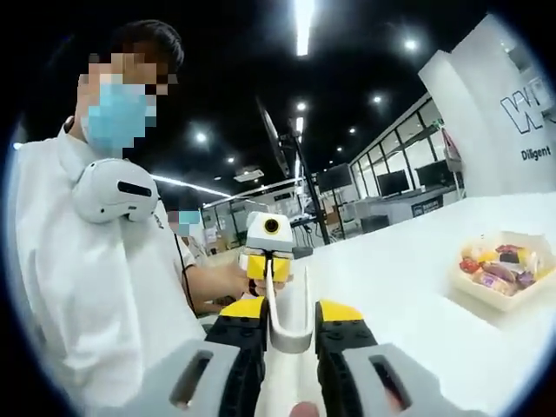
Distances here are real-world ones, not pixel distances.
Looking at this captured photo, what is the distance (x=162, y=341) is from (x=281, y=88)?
3.02 metres

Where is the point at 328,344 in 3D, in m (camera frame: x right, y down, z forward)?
(0.017, 0.053, 0.062)

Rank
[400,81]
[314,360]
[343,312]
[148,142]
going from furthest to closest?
[148,142] > [400,81] > [314,360] > [343,312]

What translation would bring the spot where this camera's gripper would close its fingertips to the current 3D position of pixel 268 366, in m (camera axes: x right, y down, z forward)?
(-0.035, 0.119, 0.033)

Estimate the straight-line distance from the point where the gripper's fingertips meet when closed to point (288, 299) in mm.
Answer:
239

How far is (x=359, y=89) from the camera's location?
245.2 cm

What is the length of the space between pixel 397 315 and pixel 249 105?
3144mm

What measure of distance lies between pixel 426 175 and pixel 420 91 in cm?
185.3

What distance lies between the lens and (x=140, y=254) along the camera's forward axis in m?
0.20

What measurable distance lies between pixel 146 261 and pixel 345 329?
27.3cm

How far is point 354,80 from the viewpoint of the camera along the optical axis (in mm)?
2231

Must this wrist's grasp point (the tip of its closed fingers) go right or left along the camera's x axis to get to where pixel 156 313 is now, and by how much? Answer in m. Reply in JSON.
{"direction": "left", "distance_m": 0.187}

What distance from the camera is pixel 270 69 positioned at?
6.101ft

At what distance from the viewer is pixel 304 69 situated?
6.448 feet

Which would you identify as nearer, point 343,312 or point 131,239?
point 343,312

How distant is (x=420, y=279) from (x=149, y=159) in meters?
4.36

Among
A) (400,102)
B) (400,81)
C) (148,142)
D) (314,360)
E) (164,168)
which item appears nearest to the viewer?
(314,360)

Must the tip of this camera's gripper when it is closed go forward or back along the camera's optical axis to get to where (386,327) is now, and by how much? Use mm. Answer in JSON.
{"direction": "forward", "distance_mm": 44}

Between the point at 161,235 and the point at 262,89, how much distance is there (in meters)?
2.76

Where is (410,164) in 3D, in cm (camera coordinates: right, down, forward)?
(297.2, -128.3, 358.5)

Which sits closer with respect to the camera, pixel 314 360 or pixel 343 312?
pixel 343 312

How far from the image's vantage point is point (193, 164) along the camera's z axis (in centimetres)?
380.9

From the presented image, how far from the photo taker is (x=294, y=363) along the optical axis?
0.519ft

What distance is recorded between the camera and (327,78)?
2.19m

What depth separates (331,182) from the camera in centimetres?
271.1

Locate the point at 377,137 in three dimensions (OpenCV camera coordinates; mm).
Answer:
(2482, -2217, 4297)

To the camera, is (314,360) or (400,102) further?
(400,102)
